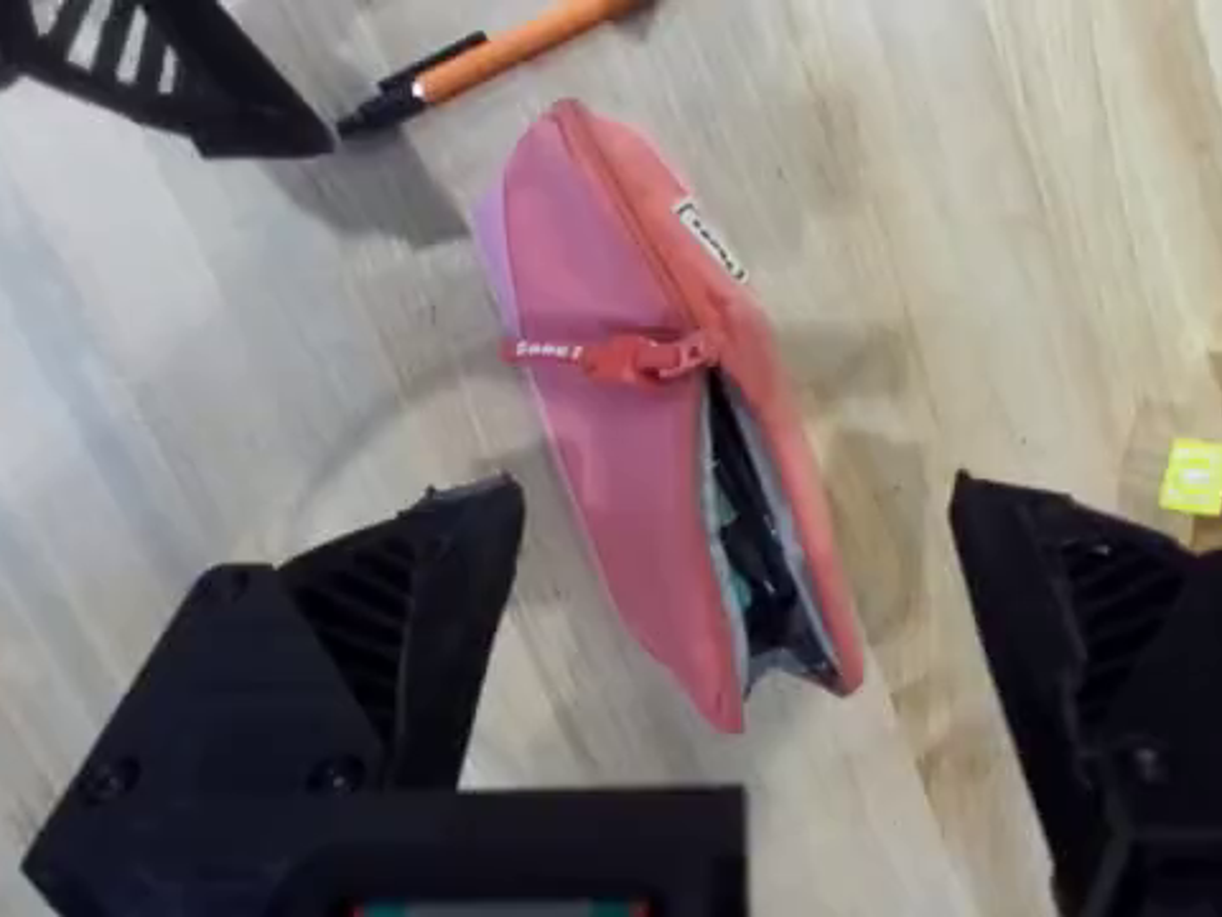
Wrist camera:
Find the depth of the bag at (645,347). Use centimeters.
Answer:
Looks like 28.6 centimeters.
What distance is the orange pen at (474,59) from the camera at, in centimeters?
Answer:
34.3 centimeters from the camera.
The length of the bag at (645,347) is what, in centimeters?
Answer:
Maybe 22.0 centimeters.
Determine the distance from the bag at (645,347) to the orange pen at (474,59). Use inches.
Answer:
I get 5.6 inches.
